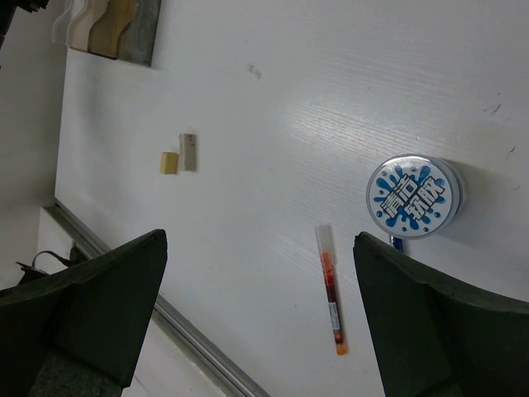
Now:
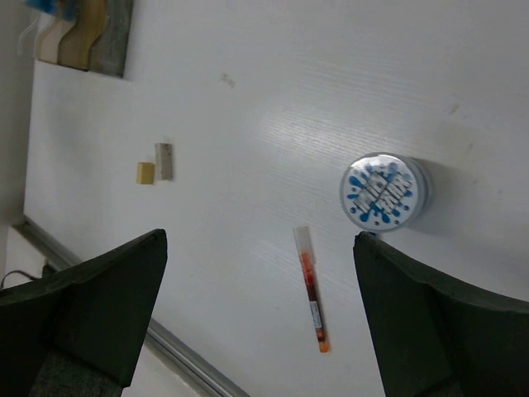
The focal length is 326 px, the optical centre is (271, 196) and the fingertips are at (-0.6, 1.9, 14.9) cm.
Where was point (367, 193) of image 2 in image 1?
[395, 196]
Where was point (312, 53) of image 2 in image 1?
[342, 45]
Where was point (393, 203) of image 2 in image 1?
[423, 209]
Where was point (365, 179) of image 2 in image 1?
[394, 182]
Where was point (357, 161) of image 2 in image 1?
[386, 162]
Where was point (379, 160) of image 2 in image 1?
[411, 163]
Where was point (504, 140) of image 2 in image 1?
out of view
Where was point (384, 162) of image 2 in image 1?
[416, 165]
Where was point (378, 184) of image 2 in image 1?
[409, 188]
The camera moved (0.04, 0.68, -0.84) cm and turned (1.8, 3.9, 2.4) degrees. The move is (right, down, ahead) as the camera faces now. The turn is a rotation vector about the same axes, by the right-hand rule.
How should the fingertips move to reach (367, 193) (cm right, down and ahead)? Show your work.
Match in image 1: (395, 196)
Lens distortion: small
Without the rotation = (395, 196) rotated by (-1.8, -3.9, -2.4) degrees = (370, 202)
Disparity in y = 202 - 193 = 9 px, too small to triangulate
Depth by eye ~ 25.6 cm
Right of the camera = (x - centre x) * depth / focal length = (367 - 271) * 25.6 / 326 = 7.5 cm
Down from the camera = (y - centre y) * depth / focal length = (193 - 196) * 25.6 / 326 = -0.2 cm
From the fingertips = (right, down, depth) - fingertips = (7.5, -0.2, 25.6) - (-0.6, 1.9, 14.9) = (8.1, -2.1, 10.7) cm
Would closing now pinch that exact spot? no
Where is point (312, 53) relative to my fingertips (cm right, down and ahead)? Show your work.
Match in image 1: (342, 45)
Lens distortion: small
Without the rotation = (342, 45) rotated by (-1.8, -3.9, -2.4) degrees = (312, 57)
Disparity in y = 57 - 53 = 4 px, too small to triangulate
Depth by eye ~ 34.8 cm
Right of the camera ~ 4.3 cm
Down from the camera ~ -15.4 cm
From the fingertips = (right, down, depth) - fingertips = (4.3, -15.4, 34.8) - (-0.6, 1.9, 14.9) = (4.9, -17.3, 19.9) cm
Would closing now pinch that exact spot? no
